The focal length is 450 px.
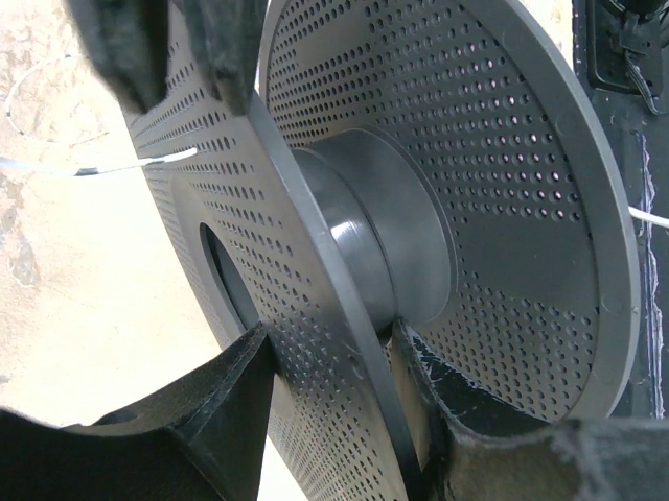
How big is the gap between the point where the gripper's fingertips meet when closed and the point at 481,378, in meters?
0.05

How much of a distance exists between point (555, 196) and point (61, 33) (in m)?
0.33

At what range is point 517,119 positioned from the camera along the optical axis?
10.3 cm

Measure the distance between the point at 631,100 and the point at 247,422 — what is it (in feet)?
1.41

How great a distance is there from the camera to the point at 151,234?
28.6cm

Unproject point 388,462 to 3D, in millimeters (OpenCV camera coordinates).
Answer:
(10, 38, 78)

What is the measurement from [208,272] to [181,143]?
0.06m

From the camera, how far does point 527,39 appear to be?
9.2 cm

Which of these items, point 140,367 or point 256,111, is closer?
point 256,111

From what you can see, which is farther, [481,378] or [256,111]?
[481,378]

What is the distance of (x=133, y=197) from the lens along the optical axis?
0.950 ft

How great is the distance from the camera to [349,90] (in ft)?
0.49

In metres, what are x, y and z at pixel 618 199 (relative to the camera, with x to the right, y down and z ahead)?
(0.059, -0.010, 0.089)

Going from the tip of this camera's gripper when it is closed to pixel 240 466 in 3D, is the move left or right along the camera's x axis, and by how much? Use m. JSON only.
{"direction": "left", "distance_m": 0.019}

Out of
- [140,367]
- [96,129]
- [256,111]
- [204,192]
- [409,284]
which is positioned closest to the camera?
[256,111]

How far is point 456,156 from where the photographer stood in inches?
4.85

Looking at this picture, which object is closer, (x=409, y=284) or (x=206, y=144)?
(x=206, y=144)

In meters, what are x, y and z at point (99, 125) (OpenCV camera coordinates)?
(-0.150, -0.080, 0.296)

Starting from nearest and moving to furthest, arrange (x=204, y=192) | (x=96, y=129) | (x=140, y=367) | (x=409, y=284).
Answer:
(x=204, y=192), (x=409, y=284), (x=140, y=367), (x=96, y=129)

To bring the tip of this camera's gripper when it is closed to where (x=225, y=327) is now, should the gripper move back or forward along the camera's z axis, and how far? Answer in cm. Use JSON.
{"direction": "forward", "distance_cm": 3.4}

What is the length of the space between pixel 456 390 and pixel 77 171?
0.920 feet

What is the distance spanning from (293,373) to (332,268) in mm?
54

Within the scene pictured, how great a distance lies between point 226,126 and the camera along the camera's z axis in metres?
0.08

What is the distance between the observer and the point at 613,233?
92mm

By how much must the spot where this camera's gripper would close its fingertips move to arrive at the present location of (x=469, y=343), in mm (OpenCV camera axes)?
(45, 5, 0)

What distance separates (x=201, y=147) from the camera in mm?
98

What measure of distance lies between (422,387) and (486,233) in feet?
0.18
